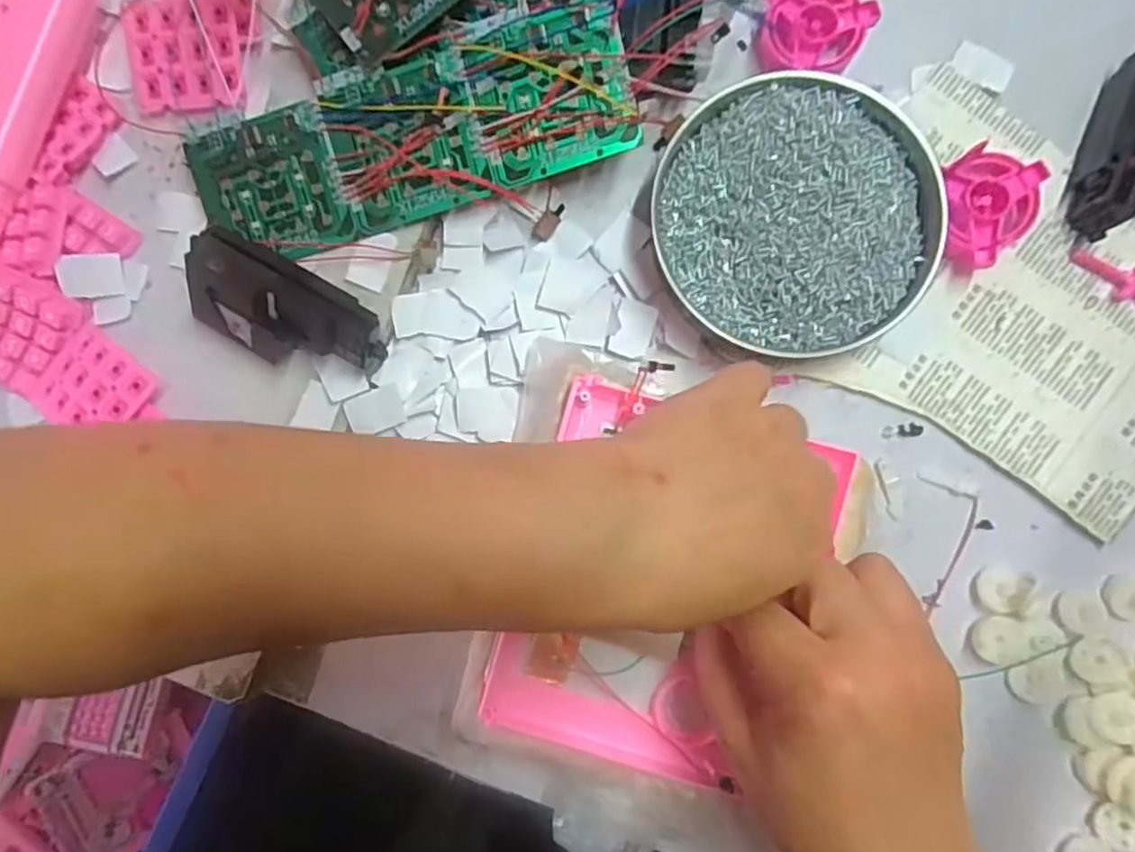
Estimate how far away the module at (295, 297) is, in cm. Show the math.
Opposite edges: (185, 254), (378, 367)
Actual span ≈ 10.8 cm
Span in pixels = √((378 - 185)² + (367 - 254)²) = 224 px
Focal length ≈ 660 px
Distance = focal length × actual span / span in pixels = 660 × 10.8 / 224 = 31.8 cm
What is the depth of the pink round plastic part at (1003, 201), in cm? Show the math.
Opposite edges: (984, 141), (984, 269)
Actual span ≈ 6.3 cm
Span in pixels = 269 - 141 = 128 px
Distance = focal length × actual span / span in pixels = 660 × 6.3 / 128 = 32.5 cm
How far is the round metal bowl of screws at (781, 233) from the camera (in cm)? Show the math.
Opposite edges: (649, 216), (949, 216)
Actual span ≈ 14.8 cm
Span in pixels = 949 - 649 = 300 px
Distance = focal length × actual span / span in pixels = 660 × 14.8 / 300 = 32.6 cm
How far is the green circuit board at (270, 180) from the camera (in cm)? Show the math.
Opposite edges: (247, 118), (295, 258)
Actual span ≈ 7.5 cm
Span in pixels = √((295 - 247)² + (258 - 118)²) = 148 px
Distance = focal length × actual span / span in pixels = 660 × 7.5 / 148 = 33.4 cm
